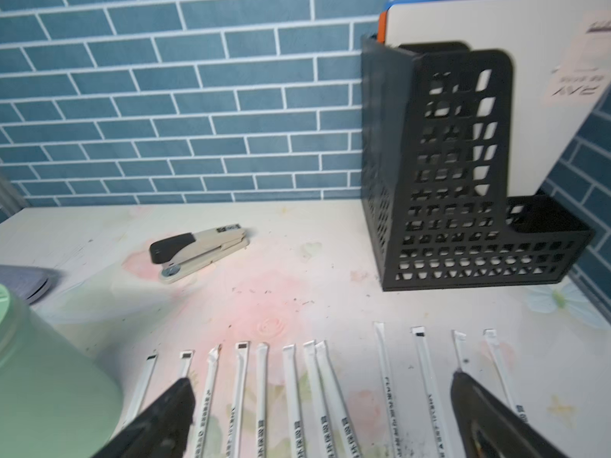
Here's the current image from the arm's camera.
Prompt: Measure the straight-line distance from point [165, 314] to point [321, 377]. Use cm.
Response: ~24.8 cm

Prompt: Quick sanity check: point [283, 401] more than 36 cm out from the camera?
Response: No

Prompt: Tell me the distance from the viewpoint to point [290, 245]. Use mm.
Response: ~487 mm

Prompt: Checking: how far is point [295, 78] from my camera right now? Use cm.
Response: ~49.6 cm

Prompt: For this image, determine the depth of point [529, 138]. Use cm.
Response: ~32.8 cm

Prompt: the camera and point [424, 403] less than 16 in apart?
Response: Yes

